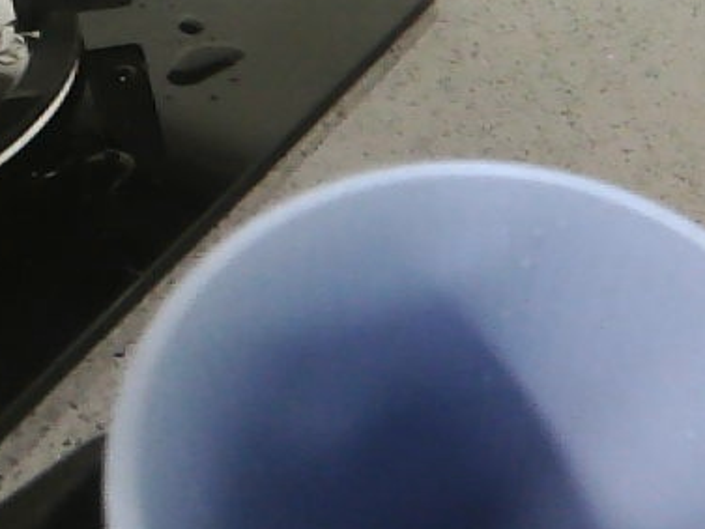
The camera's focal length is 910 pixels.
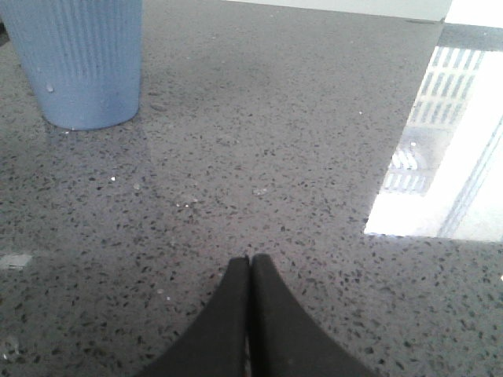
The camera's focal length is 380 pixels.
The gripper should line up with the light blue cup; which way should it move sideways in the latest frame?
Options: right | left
left
